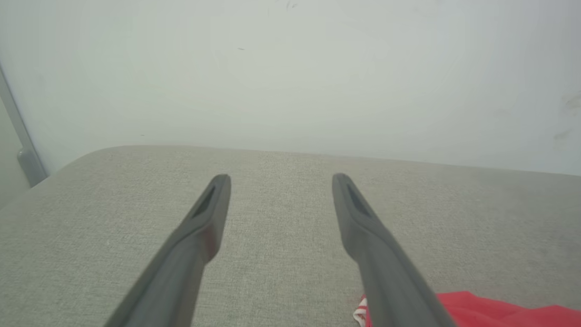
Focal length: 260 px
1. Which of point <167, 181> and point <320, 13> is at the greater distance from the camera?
Point <320, 13>.
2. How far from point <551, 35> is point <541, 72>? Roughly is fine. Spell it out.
Eight centimetres.
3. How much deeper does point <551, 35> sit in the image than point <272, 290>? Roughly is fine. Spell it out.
Thirty-one centimetres.
